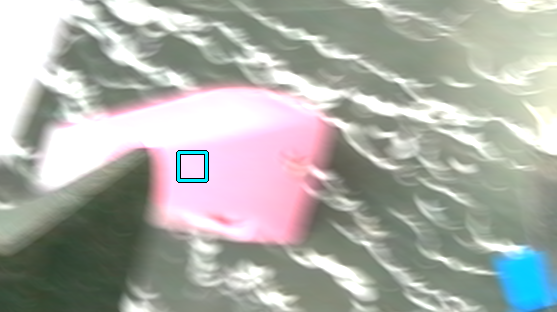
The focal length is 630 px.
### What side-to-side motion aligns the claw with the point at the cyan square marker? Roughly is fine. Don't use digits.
Ninety-five millimetres to the left

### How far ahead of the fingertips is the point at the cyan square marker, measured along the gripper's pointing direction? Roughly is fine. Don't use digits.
One hundred thirty millimetres

